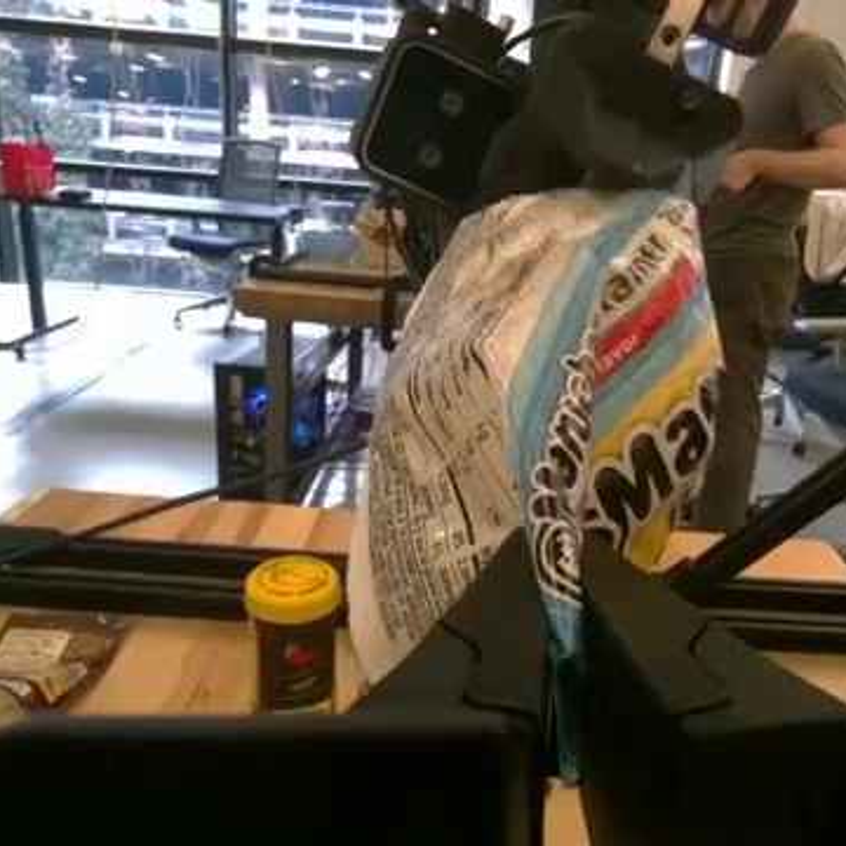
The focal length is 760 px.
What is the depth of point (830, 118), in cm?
150.5
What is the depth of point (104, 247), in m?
4.145
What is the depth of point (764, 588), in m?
0.606
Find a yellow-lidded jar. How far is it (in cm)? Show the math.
Location: (290, 583)
Endpoints: (254, 635), (334, 635)
Span in pixels = 334 - 254 = 80 px
True span ≈ 4.2 cm
Depth = focal length · true span / span in pixels = 760 · 4.2 / 80 = 39.9 cm
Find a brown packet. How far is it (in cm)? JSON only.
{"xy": [50, 654], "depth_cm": 48.7}
